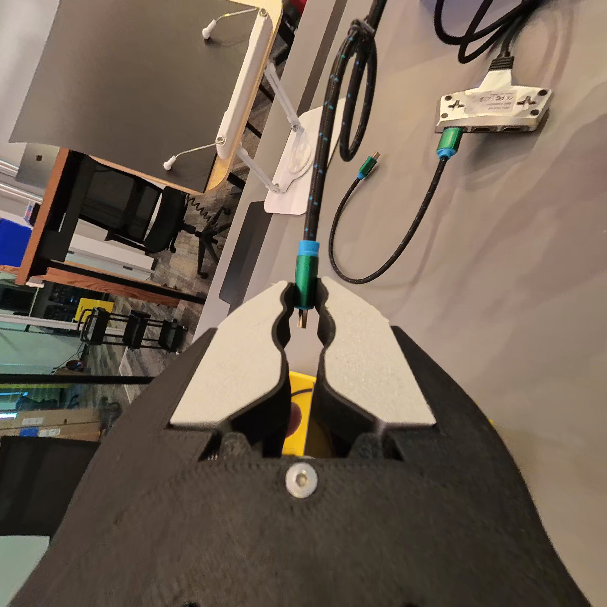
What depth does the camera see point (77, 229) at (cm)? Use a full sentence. From the lens, point (77, 229) is about 314.0 centimeters away.
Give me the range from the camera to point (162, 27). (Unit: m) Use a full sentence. The distance from the camera to point (162, 27) is 0.383 meters.
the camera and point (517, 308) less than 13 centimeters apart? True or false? False.
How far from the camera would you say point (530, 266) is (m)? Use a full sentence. In this image, the depth of point (530, 266) is roughly 0.233 meters.
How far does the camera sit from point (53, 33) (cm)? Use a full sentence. From where the picture was taken, point (53, 33) is about 44.9 centimeters away.
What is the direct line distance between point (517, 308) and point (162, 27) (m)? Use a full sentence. As the crow flies, point (517, 308) to point (162, 27) is 0.604 meters.
